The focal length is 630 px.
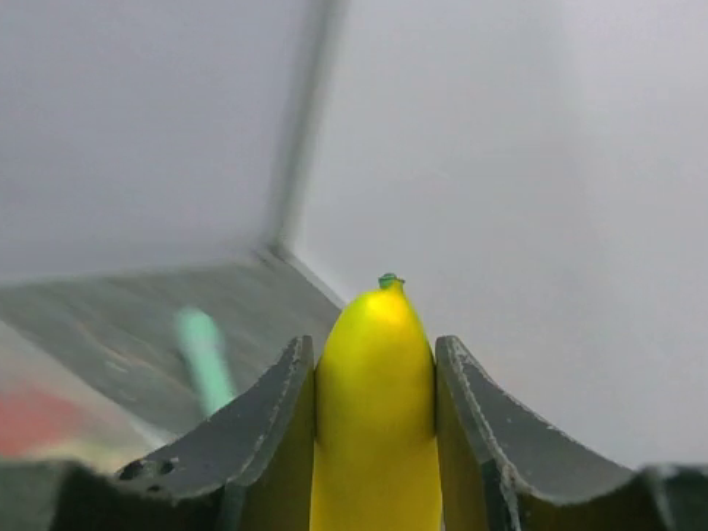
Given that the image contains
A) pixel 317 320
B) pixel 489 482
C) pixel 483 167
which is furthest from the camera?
pixel 317 320

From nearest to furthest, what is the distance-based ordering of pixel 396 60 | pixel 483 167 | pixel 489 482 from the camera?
pixel 489 482
pixel 483 167
pixel 396 60

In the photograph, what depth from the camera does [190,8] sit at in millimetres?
799

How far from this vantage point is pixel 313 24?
889 mm

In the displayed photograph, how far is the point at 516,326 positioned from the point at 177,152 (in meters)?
0.515

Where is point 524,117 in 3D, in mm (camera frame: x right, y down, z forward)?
(180, -155, 656)

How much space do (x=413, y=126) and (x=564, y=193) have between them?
0.754 ft

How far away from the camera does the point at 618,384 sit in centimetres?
60.0

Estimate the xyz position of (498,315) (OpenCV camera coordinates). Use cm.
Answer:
(16.4, 5.7, 70.7)

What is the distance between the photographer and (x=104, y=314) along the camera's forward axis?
2.467 ft

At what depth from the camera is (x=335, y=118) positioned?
89.9cm

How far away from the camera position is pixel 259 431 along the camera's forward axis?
88mm

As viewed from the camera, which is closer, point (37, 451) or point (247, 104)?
point (37, 451)

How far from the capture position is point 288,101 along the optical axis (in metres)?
0.941

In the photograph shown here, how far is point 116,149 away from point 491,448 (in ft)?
2.746

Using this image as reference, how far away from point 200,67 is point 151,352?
0.382m

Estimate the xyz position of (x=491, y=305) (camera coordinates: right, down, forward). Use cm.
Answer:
(15.7, 4.6, 71.3)

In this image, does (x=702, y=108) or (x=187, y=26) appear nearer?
(x=702, y=108)

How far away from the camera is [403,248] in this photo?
2.675ft

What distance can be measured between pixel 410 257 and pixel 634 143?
1.046 ft

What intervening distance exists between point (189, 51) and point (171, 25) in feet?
0.129

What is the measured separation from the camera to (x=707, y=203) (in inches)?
20.56

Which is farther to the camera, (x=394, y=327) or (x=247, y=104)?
(x=247, y=104)
